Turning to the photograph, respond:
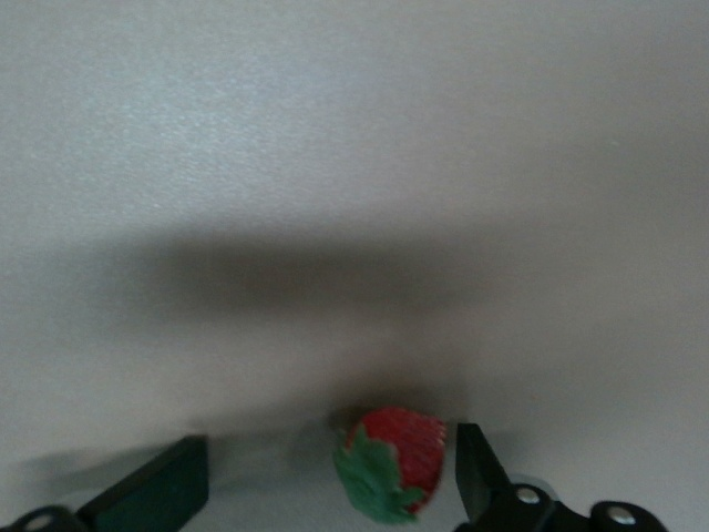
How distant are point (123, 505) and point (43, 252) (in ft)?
0.227

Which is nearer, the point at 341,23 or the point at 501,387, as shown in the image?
the point at 341,23

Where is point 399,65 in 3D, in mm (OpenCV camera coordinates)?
(12, -60, 125)

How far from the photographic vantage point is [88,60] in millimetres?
111

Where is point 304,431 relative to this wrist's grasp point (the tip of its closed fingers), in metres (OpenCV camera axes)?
(-0.007, -0.011, -0.028)

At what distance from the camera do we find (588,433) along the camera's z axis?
156mm

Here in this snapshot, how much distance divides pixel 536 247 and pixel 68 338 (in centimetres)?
14.4

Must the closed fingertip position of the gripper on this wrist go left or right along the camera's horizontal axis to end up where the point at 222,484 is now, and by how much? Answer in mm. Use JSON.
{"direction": "left", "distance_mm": 32}

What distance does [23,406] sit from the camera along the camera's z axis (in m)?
0.120

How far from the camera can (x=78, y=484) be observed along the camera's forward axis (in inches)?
4.95

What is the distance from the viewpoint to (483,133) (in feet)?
0.433

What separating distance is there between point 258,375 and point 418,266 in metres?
0.059

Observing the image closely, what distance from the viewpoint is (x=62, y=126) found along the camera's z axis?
0.112m

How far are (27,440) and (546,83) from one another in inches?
7.37

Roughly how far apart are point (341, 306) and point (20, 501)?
10.8cm

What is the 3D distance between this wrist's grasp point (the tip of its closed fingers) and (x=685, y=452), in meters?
0.137

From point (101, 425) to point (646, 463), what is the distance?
0.627ft

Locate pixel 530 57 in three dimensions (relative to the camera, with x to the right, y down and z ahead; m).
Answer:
(0.053, -0.066, 0.131)

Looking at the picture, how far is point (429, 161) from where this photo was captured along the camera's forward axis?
5.13 inches

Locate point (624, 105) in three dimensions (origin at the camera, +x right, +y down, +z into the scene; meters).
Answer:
(0.087, -0.054, 0.139)

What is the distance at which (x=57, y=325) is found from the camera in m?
0.119

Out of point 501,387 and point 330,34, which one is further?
point 501,387

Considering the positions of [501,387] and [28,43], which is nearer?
[28,43]

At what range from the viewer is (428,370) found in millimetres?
140

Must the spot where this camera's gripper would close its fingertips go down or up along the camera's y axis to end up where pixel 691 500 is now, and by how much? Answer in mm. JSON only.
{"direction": "down", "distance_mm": 28}
